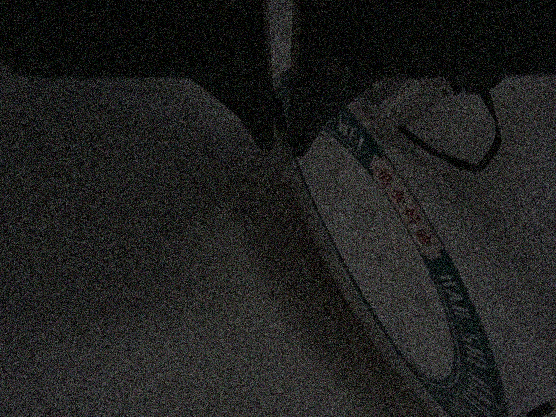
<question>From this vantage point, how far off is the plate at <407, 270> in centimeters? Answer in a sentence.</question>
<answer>The camera sees the plate at <407, 270> at a depth of 20.3 cm.</answer>
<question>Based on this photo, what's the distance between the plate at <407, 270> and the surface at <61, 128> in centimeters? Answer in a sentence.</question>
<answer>The estimated distance from the surface at <61, 128> to the plate at <407, 270> is 17.3 cm.</answer>
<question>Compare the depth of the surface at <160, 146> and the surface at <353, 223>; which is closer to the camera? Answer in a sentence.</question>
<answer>Between the surface at <160, 146> and the surface at <353, 223>, the one that comes first in depth is the surface at <160, 146>.</answer>
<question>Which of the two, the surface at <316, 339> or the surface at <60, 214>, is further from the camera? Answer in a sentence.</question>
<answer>Given the surface at <316, 339> and the surface at <60, 214>, the farther one from the lens is the surface at <316, 339>.</answer>
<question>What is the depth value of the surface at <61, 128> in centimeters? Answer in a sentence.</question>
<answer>The camera depth at the surface at <61, 128> is 9.5 cm.</answer>
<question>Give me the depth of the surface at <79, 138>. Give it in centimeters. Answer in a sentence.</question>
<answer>Looking through the camera, the surface at <79, 138> is about 9.7 cm away.</answer>
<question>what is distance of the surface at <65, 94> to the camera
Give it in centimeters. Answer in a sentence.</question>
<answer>The surface at <65, 94> appears at a camera distance of 10.4 cm.</answer>
